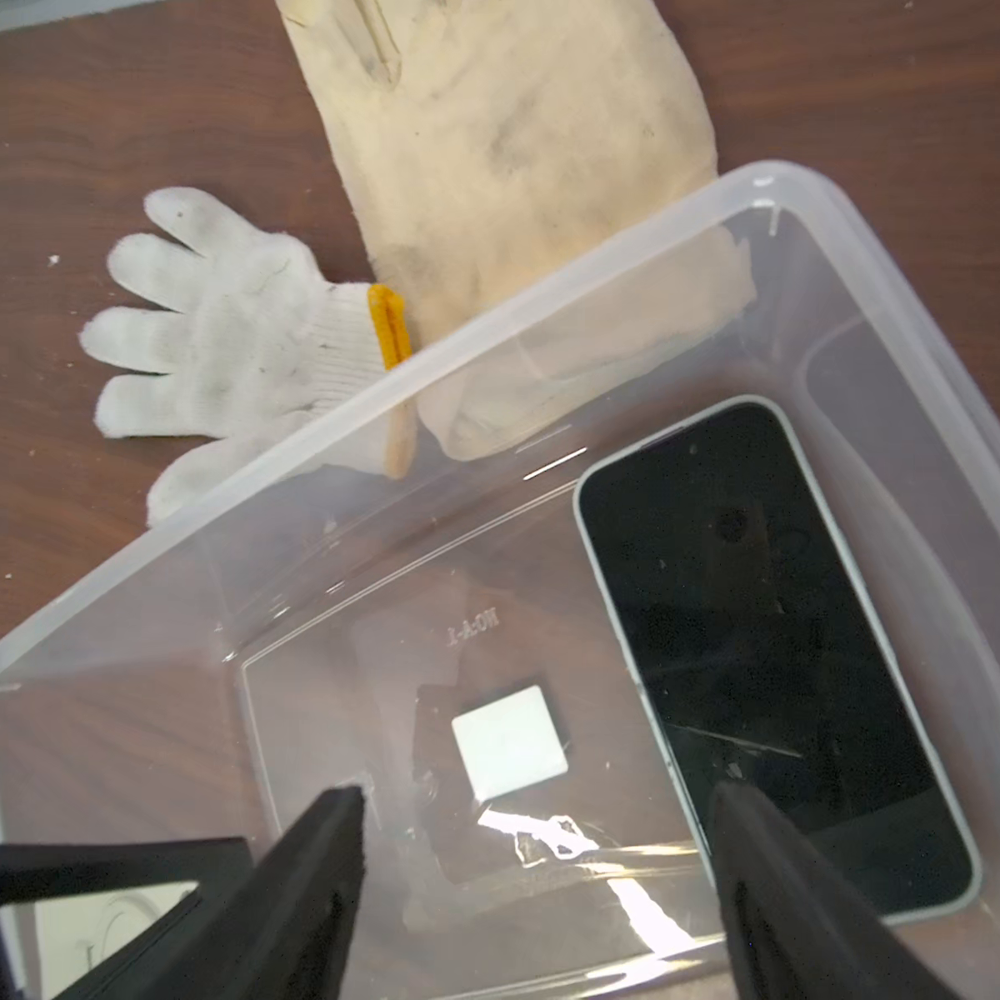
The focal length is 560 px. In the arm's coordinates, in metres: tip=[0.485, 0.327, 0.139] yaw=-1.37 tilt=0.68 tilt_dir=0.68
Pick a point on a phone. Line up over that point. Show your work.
Phone: at (763, 664)
Spot straight below the gripper: (608, 696)
Offset right in the image ≈ 0.050 m
Offset up in the image ≈ 0.013 m
Image right, in the arm's axes = (cos(yaw), sin(yaw)) = (cos(-1.37), sin(-1.37)) = (0.199, -0.980)
Image up, in the arm's axes = (-sin(yaw), cos(yaw)) = (0.980, 0.199)
Move = offset right · image right + offset up · image up = 0.050 · (0.199, -0.980) + 0.013 · (0.980, 0.199) = (0.023, -0.046) m
Target = tip + move = (0.485, 0.327) + (0.023, -0.046) = (0.508, 0.281) m
Distance to move = √(0.023² + (-0.046)²) = 0.051 m
Lined up before the move (within 0.02 m)? 0.051 ≥ 0.02, so no
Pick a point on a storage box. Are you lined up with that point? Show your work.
Storage box: at (263, 661)
Spot straight below the gripper: (608, 696)
Offset right in the image ≈ -0.151 m
Offset up in the image ≈ 0.003 m
Image right, in the arm's axes = (cos(yaw), sin(yaw)) = (cos(-1.37), sin(-1.37)) = (0.199, -0.980)
Image up, in the arm's axes = (-sin(yaw), cos(yaw)) = (0.980, 0.199)
Move = offset right · image right + offset up · image up = -0.151 · (0.199, -0.980) + 0.003 · (0.980, 0.199) = (-0.027, 0.149) m
Target = tip + move = (0.485, 0.327) + (-0.027, 0.149) = (0.458, 0.476) m
Distance to move = √((-0.027)² + 0.149²) = 0.151 m
Lined up (within 0.02 m)? 0.151 ≥ 0.02, so no
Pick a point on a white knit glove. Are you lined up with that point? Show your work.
White knit glove: at (263, 342)
Spot straight below the gripper: (608, 696)
Offset right in the image ≈ -0.155 m
Offset up in the image ≈ 0.138 m
Image right, in the arm's axes = (cos(yaw), sin(yaw)) = (cos(-1.37), sin(-1.37)) = (0.199, -0.980)
Image up, in the arm's axes = (-sin(yaw), cos(yaw)) = (0.980, 0.199)
Move = offset right · image right + offset up · image up = -0.155 · (0.199, -0.980) + 0.138 · (0.980, 0.199) = (0.104, 0.179) m
Target = tip + move = (0.485, 0.327) + (0.104, 0.179) = (0.589, 0.506) m
Distance to move = √(0.104² + 0.179²) = 0.207 m
Lined up (within 0.02 m)? 0.207 ≥ 0.02, so no
